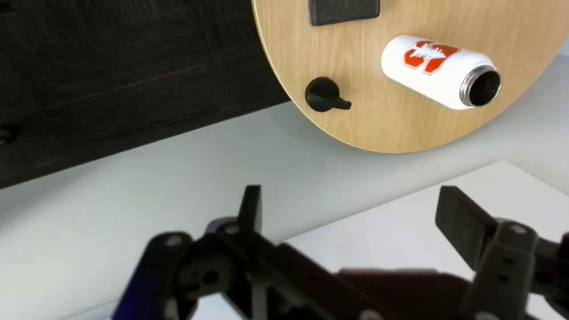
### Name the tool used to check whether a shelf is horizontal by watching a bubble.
A spirit level

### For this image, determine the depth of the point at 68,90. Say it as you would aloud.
One hundred fifteen centimetres.

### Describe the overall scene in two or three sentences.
A light wooden surface with a curved edge holds a white bottle with a red logo lying on its side, a small black piece with a protruding tab, and a dark block partly cut off at the top. A dark, wood-grained surface is on the left, with pale surfaces below. Black gripper parts show along the bottom of the view.

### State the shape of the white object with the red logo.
Roughly cylindrical

